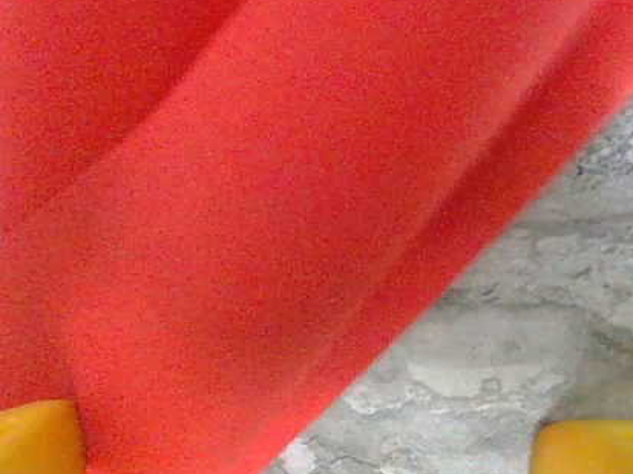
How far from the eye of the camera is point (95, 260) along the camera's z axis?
83 millimetres

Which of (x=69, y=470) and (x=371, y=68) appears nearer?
(x=371, y=68)

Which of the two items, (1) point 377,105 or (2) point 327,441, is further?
(2) point 327,441

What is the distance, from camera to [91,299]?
0.283 ft

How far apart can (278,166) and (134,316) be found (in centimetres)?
3.2

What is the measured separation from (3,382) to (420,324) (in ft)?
0.218

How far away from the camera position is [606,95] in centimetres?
6.4

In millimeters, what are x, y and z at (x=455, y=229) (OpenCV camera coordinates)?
(17, -1, 74)

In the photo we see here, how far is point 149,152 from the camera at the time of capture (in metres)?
0.076

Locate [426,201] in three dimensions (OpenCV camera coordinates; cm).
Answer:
(1.3, -0.4, 7.1)

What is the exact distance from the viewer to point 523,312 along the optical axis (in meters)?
0.080

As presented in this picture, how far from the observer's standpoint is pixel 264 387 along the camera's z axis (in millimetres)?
87

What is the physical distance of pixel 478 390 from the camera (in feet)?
0.287

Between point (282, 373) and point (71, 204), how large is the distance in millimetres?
37

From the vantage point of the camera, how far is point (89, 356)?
3.55 inches

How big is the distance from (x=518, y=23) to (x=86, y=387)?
7.9 cm

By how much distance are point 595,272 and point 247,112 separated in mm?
48

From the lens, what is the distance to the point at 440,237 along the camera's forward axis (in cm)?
7.5

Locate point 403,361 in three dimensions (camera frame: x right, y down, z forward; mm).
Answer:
(13, 18, 87)
